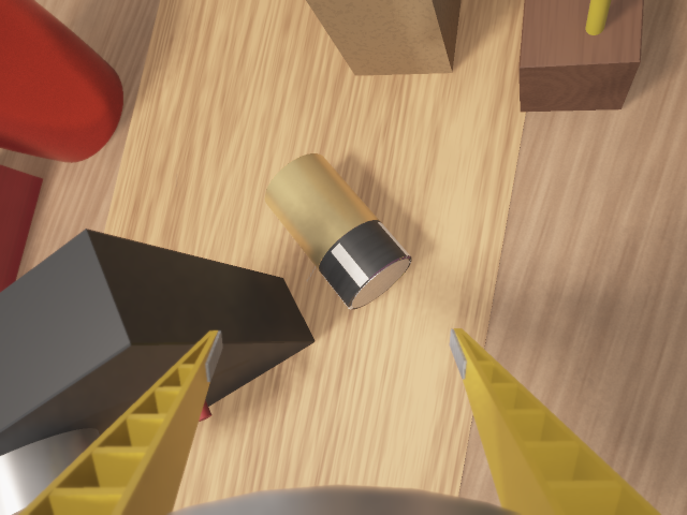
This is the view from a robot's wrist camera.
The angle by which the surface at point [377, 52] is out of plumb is 0°.
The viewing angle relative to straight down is 21°.
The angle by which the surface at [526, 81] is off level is 90°.
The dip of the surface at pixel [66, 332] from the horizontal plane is 0°.
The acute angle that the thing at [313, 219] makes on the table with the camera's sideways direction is 51°.
